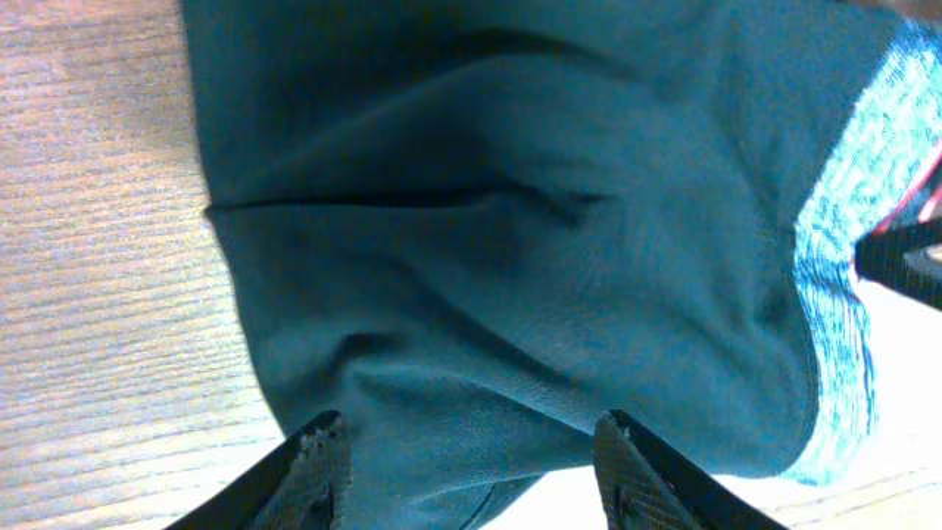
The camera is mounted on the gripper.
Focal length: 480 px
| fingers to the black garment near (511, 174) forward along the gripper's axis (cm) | 9.8 |
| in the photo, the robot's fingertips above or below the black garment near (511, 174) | below |
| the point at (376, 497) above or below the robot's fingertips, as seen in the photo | below |
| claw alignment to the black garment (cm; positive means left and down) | [-1.4, -2.6] |
